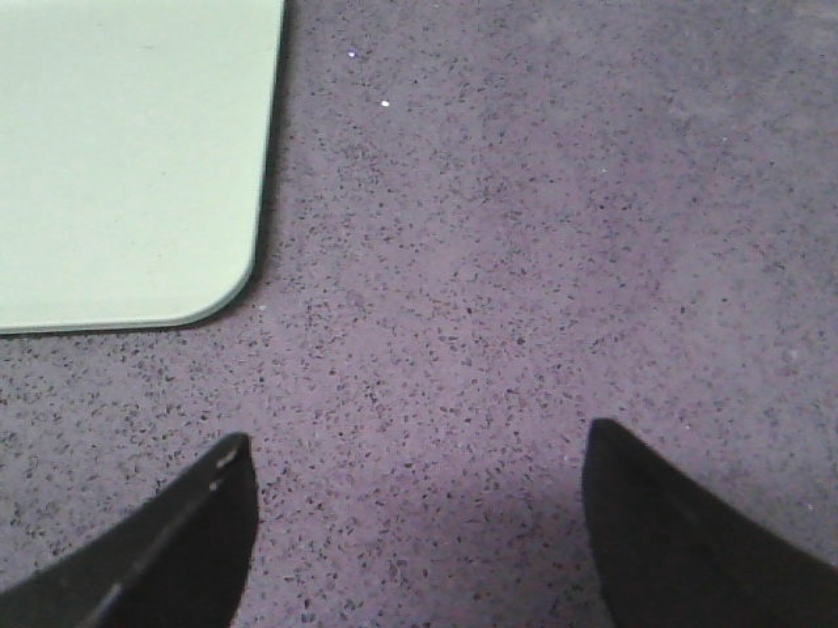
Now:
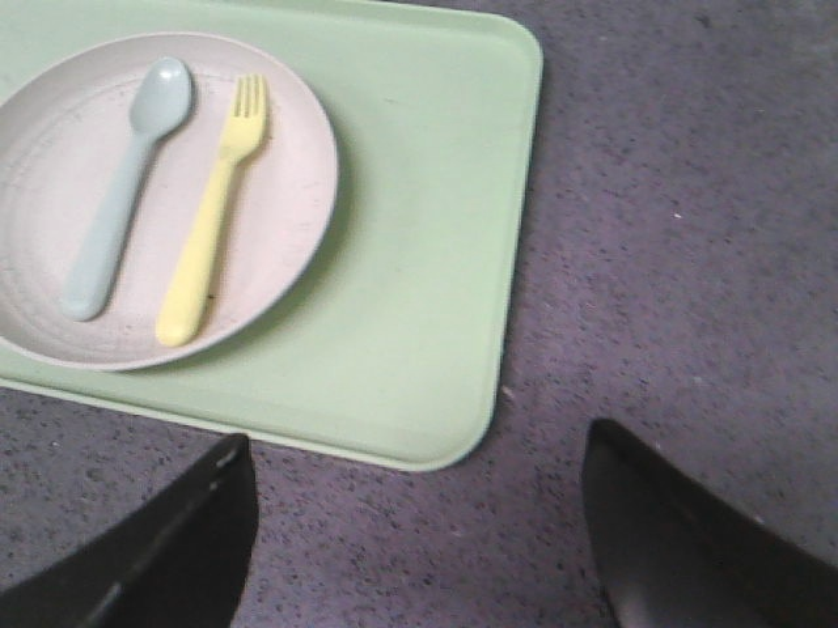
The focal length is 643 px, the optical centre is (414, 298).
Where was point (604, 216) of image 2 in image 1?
[354, 101]
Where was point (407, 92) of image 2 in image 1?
[167, 38]
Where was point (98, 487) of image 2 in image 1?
out of view
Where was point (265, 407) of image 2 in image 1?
[30, 305]
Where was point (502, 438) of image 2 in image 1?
[271, 286]
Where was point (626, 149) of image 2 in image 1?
[369, 51]
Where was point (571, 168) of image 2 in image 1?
[322, 71]
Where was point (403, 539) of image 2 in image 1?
[178, 388]
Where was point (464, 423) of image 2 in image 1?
[229, 276]
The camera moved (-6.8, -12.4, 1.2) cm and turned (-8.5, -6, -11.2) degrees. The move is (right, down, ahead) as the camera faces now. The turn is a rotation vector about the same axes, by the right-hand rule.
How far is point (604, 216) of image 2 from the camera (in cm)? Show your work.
Same point in image 1: (354, 101)
Lens distortion: small
Corrected for the turn = (354, 101) rotated by (8.5, 6, 11.2) degrees = (471, -10)
Shift in y = -10 − 216 = -226 px
Pixels from centre = -10 − 298 = -308 px
Depth = (focal length × move down − pixels from centre × move ahead) / shift = (643 × (-12.4) − (-308) × 1.2) / (-226) = (-7973.2 − (-369.6)) / (-226) = -7603.6 / (-226) = 33.6 cm
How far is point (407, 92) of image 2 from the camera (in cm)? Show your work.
Same point in image 1: (167, 38)
Lens distortion: small
Corrected for the turn = (167, 38) rotated by (8.5, 6, 11.2) degrees = (291, -110)
Shift in y = -110 − 92 = -202 px
Pixels from centre = -110 − 298 = -408 px
Depth = (focal length × move down − pixels from centre × move ahead) / shift = (643 × (-12.4) − (-408) × 1.2) / (-202) = (-7973.2 − (-489.6)) / (-202) = -7483.6 / (-202) = 37.0 cm
